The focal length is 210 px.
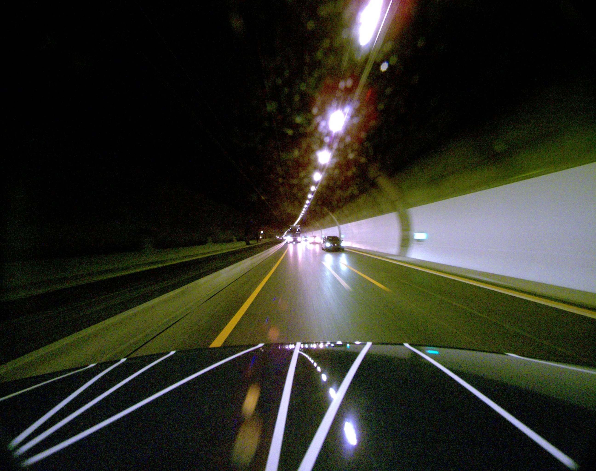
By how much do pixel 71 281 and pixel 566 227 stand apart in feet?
54.1

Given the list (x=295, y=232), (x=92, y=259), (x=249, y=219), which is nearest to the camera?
(x=92, y=259)

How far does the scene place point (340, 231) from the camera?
33.9m

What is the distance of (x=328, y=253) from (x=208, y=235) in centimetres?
1344

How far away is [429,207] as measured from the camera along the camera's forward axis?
10731 millimetres

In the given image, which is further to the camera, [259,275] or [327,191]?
[327,191]

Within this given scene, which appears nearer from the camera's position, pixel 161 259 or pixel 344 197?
pixel 161 259

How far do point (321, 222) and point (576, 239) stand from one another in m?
42.1

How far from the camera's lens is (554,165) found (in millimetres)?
5365

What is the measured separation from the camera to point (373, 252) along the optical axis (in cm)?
1756

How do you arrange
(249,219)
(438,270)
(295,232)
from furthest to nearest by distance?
(295,232)
(249,219)
(438,270)

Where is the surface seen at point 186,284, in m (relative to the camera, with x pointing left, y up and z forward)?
(4.20, -1.73, 7.78)

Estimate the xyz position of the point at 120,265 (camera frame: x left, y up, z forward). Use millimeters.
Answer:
(9575, -1490, 11199)

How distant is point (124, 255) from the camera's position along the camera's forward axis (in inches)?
461

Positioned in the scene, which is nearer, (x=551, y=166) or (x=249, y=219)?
(x=551, y=166)

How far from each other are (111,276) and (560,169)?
1614 centimetres

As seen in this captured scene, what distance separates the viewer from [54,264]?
8324mm

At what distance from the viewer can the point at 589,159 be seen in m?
4.73

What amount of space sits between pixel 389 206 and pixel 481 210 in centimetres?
705

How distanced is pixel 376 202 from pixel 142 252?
54.5 feet

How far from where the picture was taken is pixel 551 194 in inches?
221

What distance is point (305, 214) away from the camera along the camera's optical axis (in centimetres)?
5564

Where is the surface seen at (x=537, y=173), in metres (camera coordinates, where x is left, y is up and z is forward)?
(-6.57, 1.76, 5.76)
